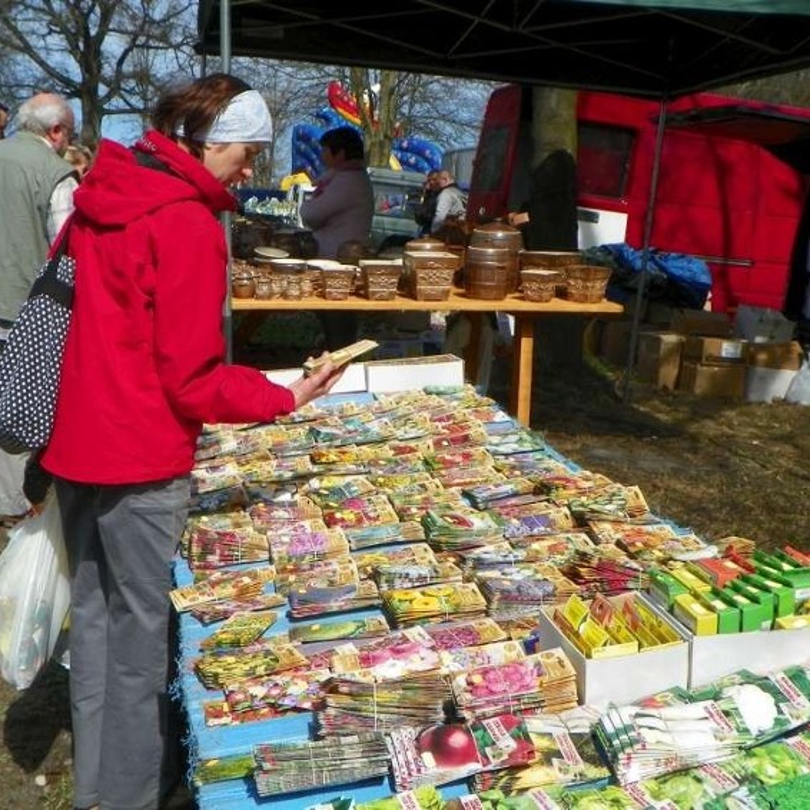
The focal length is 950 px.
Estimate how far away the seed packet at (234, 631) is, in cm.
230.7
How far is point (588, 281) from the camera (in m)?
5.059
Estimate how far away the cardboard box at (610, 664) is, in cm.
197.5
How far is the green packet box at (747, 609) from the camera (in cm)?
206.4
